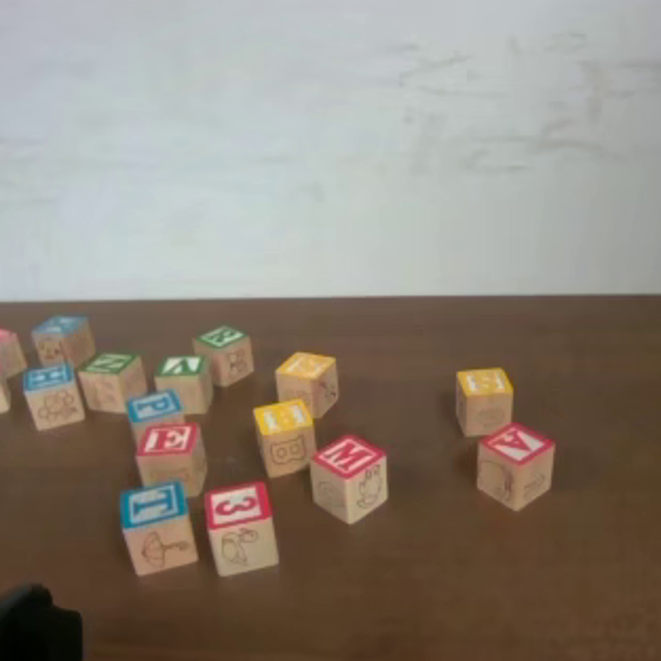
[request] A gripper sweeps horizontally across the image from the left edge to the right edge. Which does it pass first, the yellow block located at (284, 419) or the pale block located at (514, 450)?
A: the pale block B: the yellow block
[reply] B
[request] If this shot were printed on clear film and looked at from the back, would the pale block located at (514, 450) appear on the right or left of the yellow block located at (284, 419)?
A: left B: right
[reply] A
